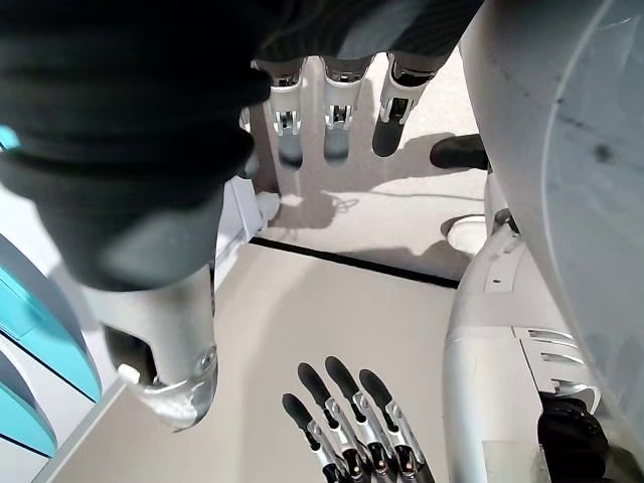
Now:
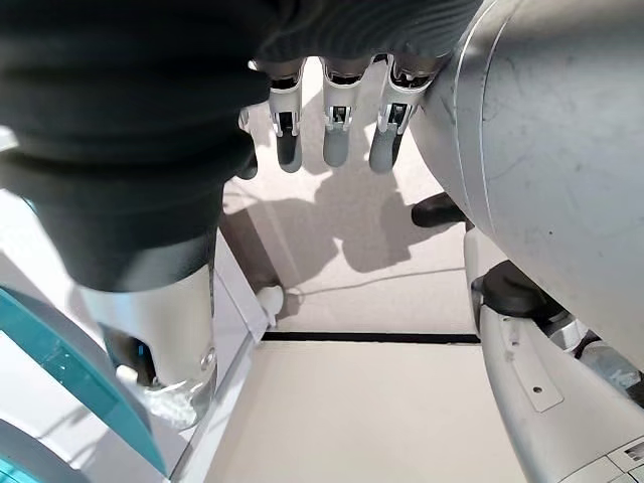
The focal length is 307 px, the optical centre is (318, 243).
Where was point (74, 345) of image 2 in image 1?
hidden
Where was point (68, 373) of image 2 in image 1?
hidden
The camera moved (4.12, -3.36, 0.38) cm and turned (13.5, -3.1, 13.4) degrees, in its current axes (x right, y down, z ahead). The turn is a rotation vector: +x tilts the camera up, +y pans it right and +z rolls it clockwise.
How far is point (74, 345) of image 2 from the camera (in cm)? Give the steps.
In image 1: hidden, so can't triangulate
Depth ≈ 39.7 cm
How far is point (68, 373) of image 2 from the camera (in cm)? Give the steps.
In image 1: hidden, so can't triangulate
Depth ≈ 38.8 cm
